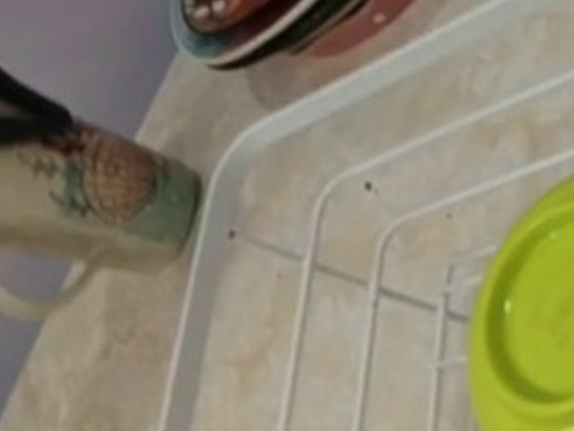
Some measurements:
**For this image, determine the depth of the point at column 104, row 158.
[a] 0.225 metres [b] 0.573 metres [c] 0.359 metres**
b

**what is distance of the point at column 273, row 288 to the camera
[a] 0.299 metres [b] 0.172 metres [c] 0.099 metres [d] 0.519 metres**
d

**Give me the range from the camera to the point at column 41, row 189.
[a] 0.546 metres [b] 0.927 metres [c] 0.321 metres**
a

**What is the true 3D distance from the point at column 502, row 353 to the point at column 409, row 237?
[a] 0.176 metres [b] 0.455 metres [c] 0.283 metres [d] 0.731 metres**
a

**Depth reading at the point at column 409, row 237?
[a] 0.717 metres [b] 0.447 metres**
b

